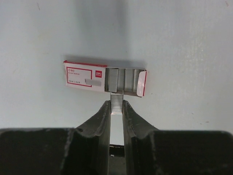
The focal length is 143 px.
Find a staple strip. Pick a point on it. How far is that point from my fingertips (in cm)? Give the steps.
Where the fingertips would meet: pixel (117, 104), depth ≈ 14.9 cm
Staple strip: pixel (117, 101), depth ≈ 15.1 cm
Forward = object depth - fingertip depth = 15.1 - 14.9 = 0.2 cm
Right of the fingertips ≈ 0.0 cm
Down from the fingertips ≈ -0.3 cm
Distance = sqrt(forward^2 + right^2 + down^2) = sqrt(0.2^2 + 0.0^2 + (-0.3)^2) = 0.4 cm
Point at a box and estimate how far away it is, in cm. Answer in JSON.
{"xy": [84, 76], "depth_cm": 21.7}
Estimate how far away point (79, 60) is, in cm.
22.2
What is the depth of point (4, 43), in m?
0.245
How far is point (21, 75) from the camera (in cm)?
25.8
